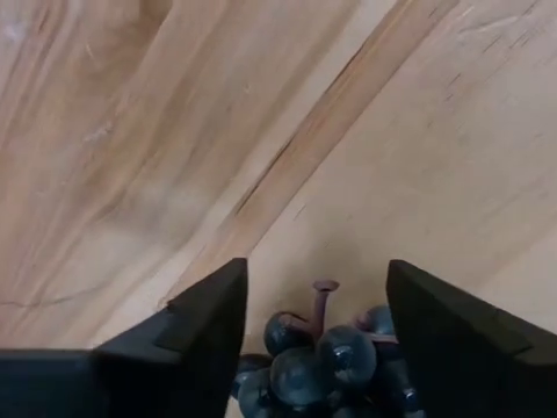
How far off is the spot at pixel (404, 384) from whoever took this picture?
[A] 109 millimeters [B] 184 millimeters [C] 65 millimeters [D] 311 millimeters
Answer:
A
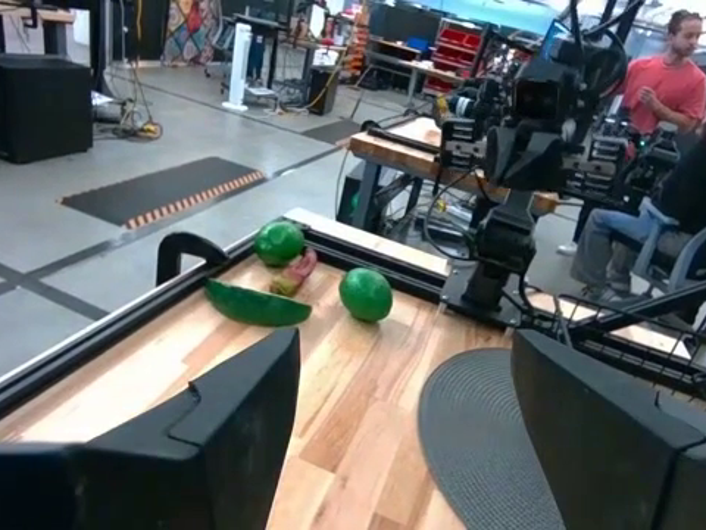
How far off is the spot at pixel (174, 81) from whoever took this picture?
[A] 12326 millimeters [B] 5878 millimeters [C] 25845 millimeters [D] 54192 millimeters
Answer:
B
